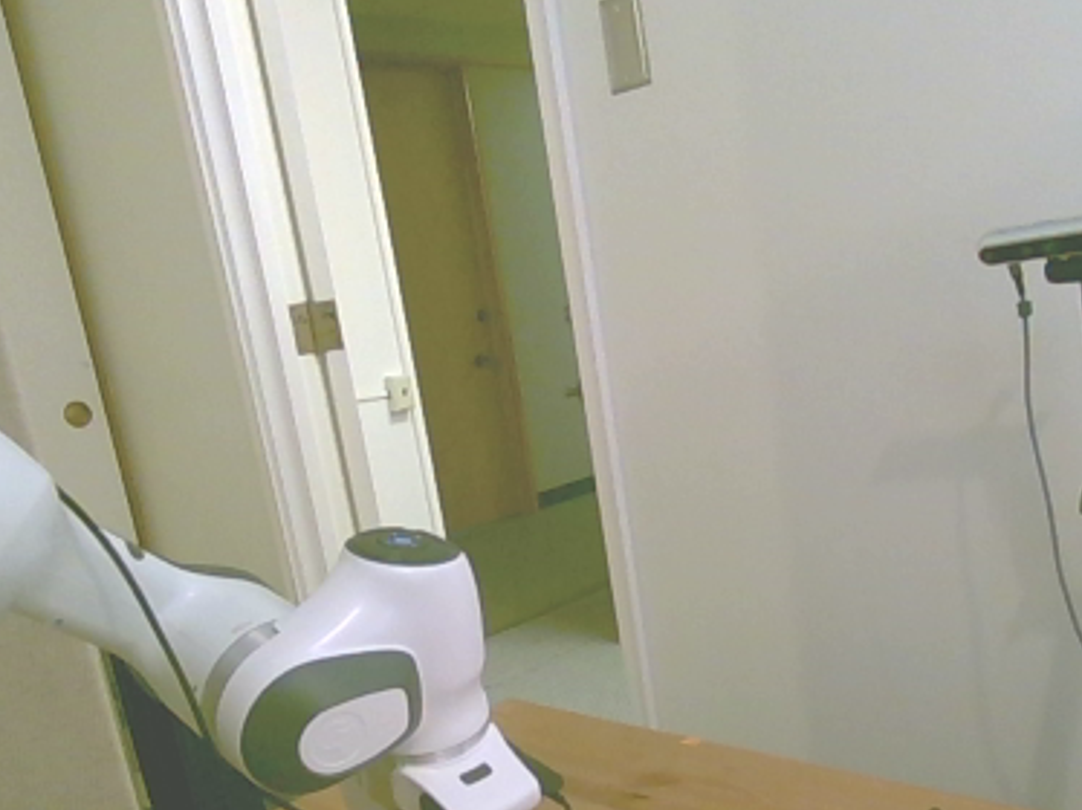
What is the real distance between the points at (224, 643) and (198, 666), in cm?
2.1
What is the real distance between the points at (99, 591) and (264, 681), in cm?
11.0
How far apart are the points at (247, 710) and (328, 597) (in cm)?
8.0
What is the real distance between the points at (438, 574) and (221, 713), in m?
0.143
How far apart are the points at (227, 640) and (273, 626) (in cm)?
2.7
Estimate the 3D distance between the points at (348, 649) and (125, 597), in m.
0.133
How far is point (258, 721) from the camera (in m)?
0.617
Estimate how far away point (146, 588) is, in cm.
66.1
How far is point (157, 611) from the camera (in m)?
0.673
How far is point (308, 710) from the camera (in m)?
0.621
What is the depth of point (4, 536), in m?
0.479
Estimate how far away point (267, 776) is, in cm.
62.9
